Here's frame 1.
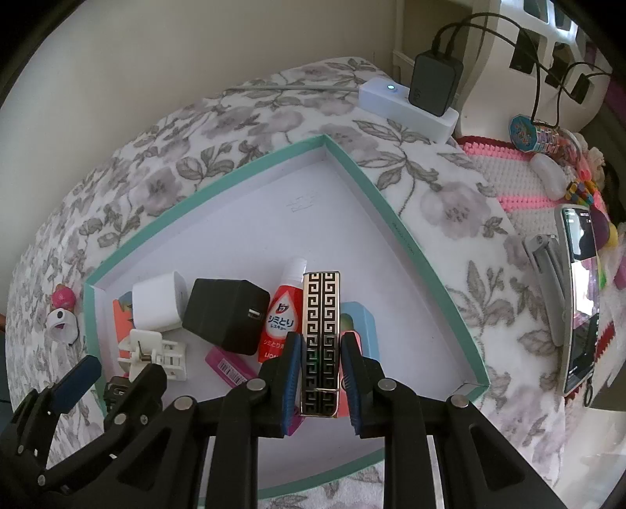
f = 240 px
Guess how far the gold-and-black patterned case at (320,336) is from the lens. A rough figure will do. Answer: 12 centimeters
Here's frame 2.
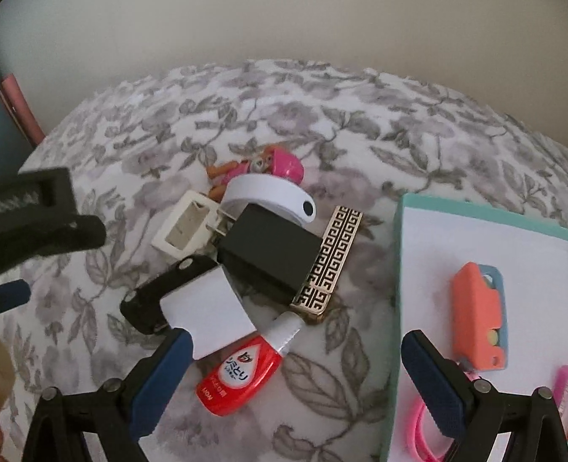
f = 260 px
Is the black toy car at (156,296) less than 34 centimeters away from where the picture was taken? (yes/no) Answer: yes
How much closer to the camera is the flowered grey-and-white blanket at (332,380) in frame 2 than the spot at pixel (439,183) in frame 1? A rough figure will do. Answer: 6 centimeters
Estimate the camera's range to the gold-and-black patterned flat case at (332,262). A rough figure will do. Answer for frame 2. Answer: 16 centimeters
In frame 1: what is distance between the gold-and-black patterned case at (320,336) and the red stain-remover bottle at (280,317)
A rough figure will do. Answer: 4 centimeters
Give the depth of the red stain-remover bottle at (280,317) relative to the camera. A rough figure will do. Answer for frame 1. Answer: 14 centimeters
